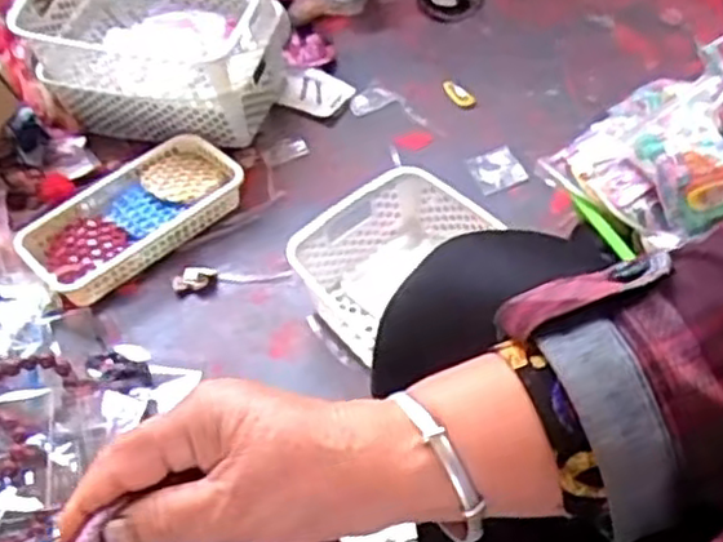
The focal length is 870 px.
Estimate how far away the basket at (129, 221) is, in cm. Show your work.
Edge pixels: (42, 281), (231, 157)
Physical size: about 27.7 cm
Apparent size = sqrt((231 - 42)^2 + (281 - 157)^2) = 226 px
Distance from the camera = focal length * physical size / apparent size = 870 * 27.7 / 226 = 106.6 cm
